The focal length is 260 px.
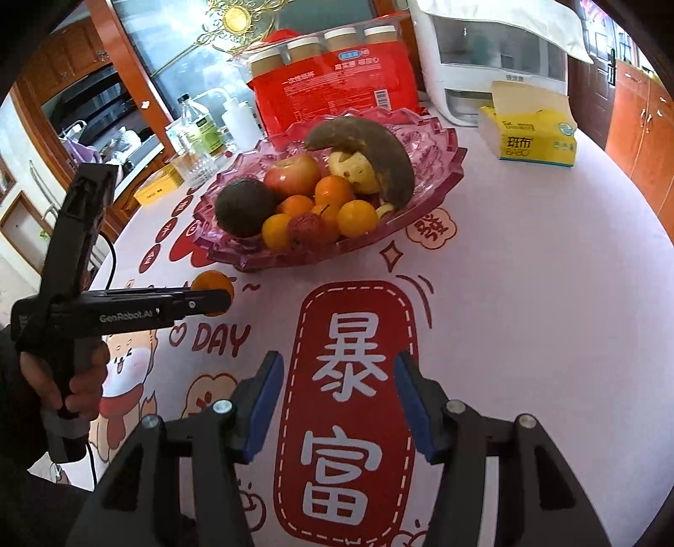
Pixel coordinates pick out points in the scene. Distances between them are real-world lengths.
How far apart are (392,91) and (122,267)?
0.608m

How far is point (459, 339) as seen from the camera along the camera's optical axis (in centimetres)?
16.7

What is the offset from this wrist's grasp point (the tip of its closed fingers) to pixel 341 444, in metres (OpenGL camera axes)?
(0.001, -0.067, -0.020)

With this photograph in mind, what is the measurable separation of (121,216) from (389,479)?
1.574 metres

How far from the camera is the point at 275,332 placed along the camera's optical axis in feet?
0.694

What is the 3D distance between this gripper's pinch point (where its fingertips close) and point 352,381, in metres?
0.052

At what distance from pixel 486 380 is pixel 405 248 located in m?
0.132

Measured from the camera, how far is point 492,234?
20.7 centimetres

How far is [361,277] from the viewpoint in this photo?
0.718ft

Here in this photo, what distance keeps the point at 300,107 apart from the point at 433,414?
45.4 centimetres

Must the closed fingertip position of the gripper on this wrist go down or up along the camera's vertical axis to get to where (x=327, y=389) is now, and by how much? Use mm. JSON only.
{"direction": "down", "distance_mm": 35}

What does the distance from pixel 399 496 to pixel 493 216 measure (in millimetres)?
255

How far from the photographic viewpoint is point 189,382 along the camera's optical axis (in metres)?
0.205

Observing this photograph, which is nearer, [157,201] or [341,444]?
[341,444]

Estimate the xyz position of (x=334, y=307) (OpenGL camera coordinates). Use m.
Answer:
(-0.003, -0.015, -0.210)

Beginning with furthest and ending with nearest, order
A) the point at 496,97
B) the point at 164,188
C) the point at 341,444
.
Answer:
1. the point at 164,188
2. the point at 496,97
3. the point at 341,444

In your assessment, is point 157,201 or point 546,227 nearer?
point 546,227

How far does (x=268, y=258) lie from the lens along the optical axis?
0.538ft

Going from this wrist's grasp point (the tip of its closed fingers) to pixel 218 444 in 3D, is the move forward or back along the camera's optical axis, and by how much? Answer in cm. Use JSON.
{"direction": "back", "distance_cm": 7.4}

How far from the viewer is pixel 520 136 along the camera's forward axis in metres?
0.220

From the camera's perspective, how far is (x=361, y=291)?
0.212m

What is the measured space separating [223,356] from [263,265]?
0.106 metres

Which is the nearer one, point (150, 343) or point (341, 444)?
point (341, 444)

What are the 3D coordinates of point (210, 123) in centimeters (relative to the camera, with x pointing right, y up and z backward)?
(-30.3, 39.7, -46.3)

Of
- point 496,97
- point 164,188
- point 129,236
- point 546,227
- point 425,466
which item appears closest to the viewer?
point 425,466

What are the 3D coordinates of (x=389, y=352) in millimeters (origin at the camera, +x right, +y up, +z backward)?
(37, -45, -177)

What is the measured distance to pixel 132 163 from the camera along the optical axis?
3.471 feet
